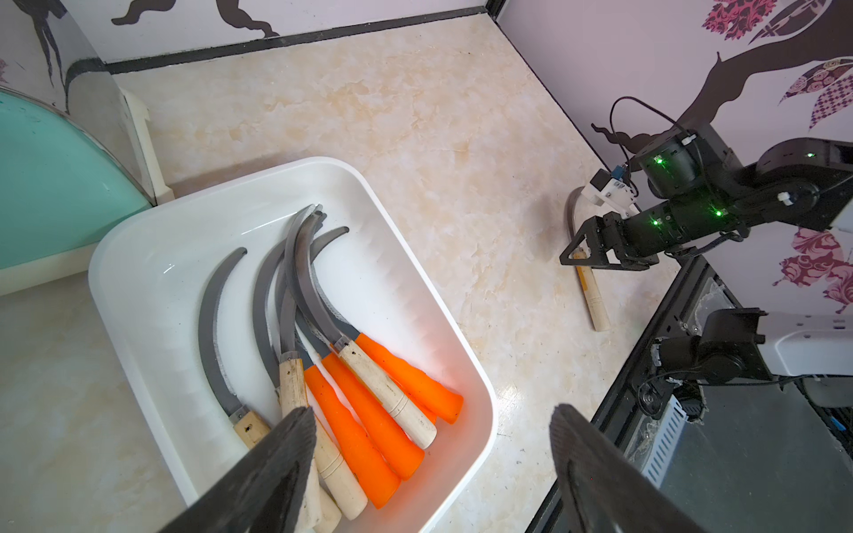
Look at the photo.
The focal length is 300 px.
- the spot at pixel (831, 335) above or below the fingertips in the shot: above
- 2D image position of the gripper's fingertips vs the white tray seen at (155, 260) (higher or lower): lower
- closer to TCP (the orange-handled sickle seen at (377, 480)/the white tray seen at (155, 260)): the orange-handled sickle
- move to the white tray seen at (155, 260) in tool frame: left: 10.2 inches, then down: 1.7 inches, then forward: 7.4 inches
